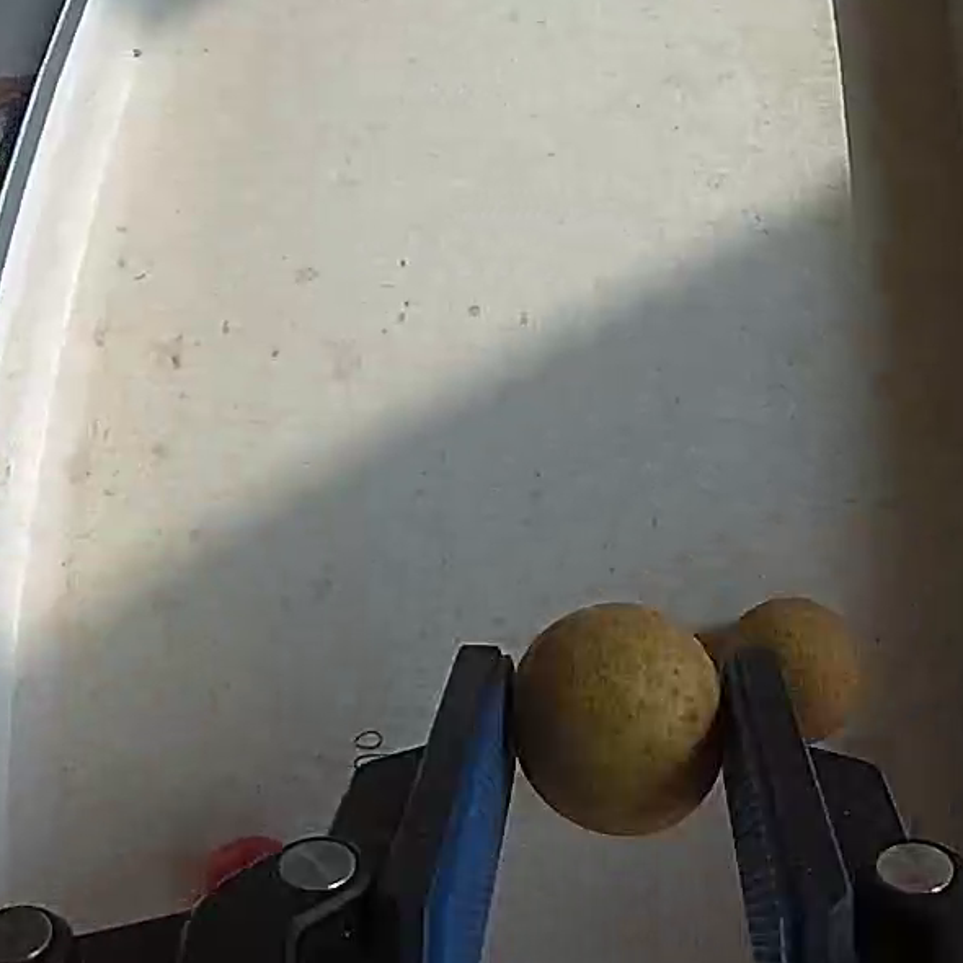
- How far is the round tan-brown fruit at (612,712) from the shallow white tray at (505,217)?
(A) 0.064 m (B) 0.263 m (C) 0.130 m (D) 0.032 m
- (C) 0.130 m
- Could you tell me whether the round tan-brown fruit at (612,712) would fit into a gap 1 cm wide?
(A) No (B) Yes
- (A) No
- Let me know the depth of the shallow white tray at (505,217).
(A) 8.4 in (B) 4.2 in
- (A) 8.4 in
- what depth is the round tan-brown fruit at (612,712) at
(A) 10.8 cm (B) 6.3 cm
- (A) 10.8 cm
